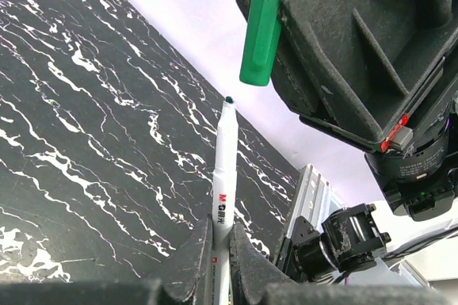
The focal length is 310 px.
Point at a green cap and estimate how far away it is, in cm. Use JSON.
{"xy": [260, 42], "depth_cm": 10.0}
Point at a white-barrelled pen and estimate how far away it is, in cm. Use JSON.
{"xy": [222, 176], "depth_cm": 12.8}
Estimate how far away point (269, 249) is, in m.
0.499
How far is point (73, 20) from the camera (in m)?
0.482
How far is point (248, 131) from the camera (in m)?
0.652
